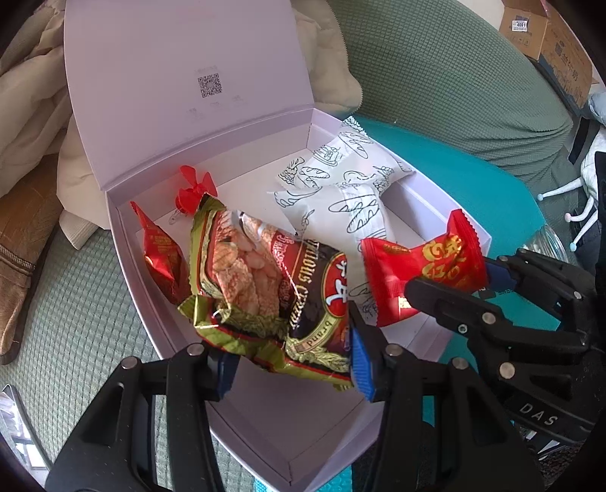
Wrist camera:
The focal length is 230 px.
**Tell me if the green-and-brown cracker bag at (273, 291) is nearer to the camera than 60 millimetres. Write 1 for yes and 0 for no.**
0

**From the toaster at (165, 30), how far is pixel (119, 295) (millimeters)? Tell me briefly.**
I can't tell, because I don't see any toaster.

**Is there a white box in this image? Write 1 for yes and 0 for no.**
1

